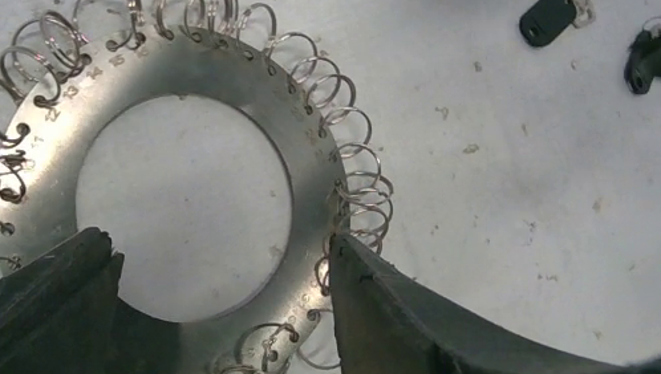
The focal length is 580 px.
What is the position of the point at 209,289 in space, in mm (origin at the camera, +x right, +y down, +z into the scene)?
(-46, 39, 213)

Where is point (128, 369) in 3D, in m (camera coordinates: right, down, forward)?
(-0.069, 0.063, 0.190)

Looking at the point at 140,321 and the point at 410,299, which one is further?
the point at 140,321

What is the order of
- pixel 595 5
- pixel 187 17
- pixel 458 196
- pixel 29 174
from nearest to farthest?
pixel 29 174 < pixel 187 17 < pixel 458 196 < pixel 595 5

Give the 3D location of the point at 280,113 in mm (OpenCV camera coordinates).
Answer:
(-21, -31, 239)

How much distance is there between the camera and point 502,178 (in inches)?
12.11

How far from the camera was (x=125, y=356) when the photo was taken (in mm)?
190

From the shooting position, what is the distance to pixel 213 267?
0.704 feet

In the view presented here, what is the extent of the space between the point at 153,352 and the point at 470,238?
0.531 ft

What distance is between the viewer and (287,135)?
239 mm

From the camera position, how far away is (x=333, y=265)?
0.485ft

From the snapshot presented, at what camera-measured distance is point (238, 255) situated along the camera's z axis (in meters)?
0.221

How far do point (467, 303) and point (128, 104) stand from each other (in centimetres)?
18.0

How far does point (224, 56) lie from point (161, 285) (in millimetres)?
94

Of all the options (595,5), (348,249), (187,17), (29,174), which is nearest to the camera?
(348,249)

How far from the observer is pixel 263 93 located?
0.773 ft

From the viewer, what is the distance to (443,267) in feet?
0.912

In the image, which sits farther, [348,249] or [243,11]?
[243,11]

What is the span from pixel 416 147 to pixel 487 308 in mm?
84

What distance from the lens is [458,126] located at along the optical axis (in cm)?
29.6

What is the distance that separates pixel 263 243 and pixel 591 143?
21.8cm

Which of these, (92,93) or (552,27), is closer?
(92,93)

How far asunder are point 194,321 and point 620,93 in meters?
0.297
